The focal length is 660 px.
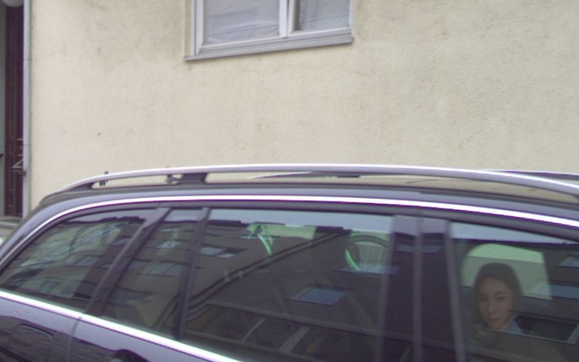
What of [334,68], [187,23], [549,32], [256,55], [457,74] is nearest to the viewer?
[549,32]

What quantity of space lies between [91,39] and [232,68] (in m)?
2.12

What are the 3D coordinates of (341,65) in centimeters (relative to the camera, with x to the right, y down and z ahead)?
(43, -97, 584)

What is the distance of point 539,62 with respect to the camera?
16.7ft

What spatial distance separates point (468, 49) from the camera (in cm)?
533

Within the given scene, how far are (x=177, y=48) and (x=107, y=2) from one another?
1247mm

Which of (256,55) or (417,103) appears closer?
(417,103)

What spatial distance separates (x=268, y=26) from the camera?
21.2 ft

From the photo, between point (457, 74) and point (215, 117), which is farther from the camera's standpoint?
point (215, 117)

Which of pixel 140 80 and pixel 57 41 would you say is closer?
pixel 140 80

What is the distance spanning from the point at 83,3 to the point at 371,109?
3.84 meters

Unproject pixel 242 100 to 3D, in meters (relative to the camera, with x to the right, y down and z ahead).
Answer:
(-0.46, -0.75, 6.35)

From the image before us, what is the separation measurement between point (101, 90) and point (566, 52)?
4.72 metres

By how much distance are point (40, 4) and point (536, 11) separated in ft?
18.9

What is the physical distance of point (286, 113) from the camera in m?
6.15

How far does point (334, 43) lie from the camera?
19.2ft

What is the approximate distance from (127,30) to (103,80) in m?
0.64

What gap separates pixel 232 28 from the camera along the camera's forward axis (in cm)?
664

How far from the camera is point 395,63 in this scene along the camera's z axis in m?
5.62

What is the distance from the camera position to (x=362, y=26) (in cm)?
572

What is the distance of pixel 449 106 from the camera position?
5.40m

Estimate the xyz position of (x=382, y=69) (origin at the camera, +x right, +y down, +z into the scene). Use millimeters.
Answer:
(741, -900, 5620)

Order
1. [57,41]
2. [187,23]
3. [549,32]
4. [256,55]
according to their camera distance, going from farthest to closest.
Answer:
1. [57,41]
2. [187,23]
3. [256,55]
4. [549,32]
